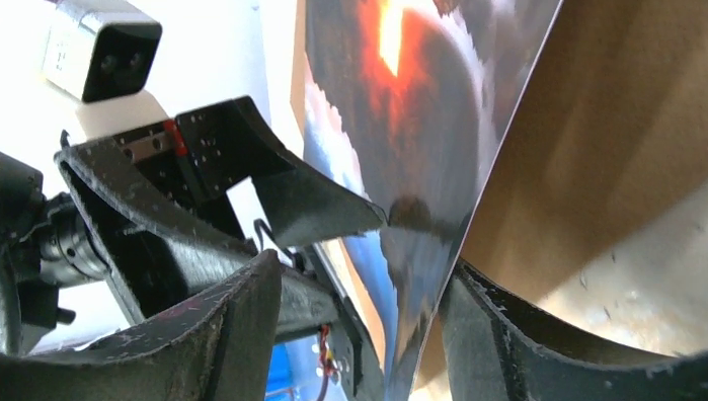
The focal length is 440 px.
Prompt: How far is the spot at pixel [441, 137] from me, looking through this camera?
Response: 187 millimetres

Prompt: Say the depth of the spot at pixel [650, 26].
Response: 94 millimetres

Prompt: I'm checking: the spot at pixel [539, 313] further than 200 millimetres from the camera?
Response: no

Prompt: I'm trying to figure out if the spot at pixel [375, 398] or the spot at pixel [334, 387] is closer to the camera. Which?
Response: the spot at pixel [375, 398]

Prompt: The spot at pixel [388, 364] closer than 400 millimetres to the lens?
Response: yes

